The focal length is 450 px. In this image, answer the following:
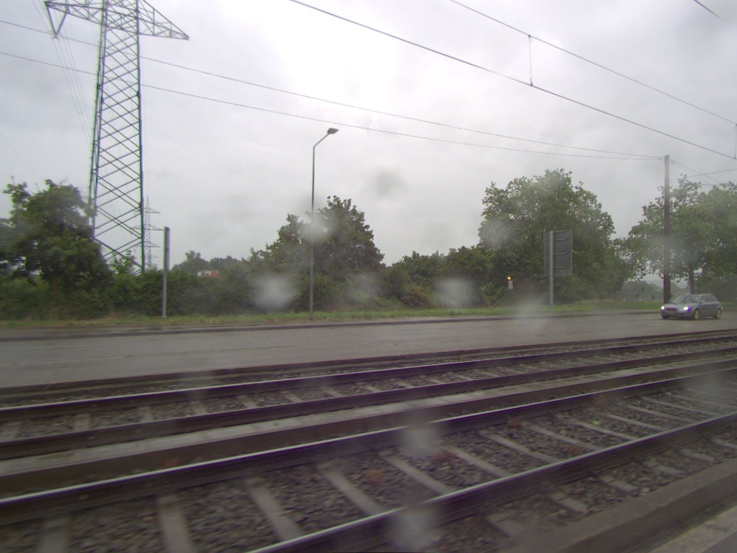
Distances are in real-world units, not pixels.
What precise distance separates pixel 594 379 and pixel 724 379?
2.65 m

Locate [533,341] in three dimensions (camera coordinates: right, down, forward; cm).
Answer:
(432, 162, 1170)

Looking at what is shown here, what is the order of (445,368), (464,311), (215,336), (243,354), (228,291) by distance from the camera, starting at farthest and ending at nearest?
(464,311) > (228,291) > (215,336) > (243,354) > (445,368)

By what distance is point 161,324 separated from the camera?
1986 cm

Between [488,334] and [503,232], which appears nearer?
[488,334]

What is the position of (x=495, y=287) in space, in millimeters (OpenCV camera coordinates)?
(14449, 1209, 51104)

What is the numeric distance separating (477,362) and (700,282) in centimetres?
4606

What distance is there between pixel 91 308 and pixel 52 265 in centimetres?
232

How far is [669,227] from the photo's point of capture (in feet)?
146

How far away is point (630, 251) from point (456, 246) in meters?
20.5

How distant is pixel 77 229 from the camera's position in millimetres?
19040

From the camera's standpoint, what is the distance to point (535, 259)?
50.9 metres

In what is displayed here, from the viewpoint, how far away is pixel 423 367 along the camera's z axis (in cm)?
865

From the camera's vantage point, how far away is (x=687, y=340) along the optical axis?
44.7 feet

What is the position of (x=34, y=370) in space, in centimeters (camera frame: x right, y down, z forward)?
(-587, 159, 816)

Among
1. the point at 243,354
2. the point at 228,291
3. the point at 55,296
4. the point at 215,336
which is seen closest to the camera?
the point at 243,354

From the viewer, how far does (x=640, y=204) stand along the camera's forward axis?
48777 mm

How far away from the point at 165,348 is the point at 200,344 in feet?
2.67

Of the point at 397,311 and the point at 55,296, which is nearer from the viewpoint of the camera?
the point at 55,296

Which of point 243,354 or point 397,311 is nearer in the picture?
point 243,354

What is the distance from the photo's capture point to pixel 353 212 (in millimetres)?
37022

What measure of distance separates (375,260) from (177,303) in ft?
57.6

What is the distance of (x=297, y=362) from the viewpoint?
8.45m
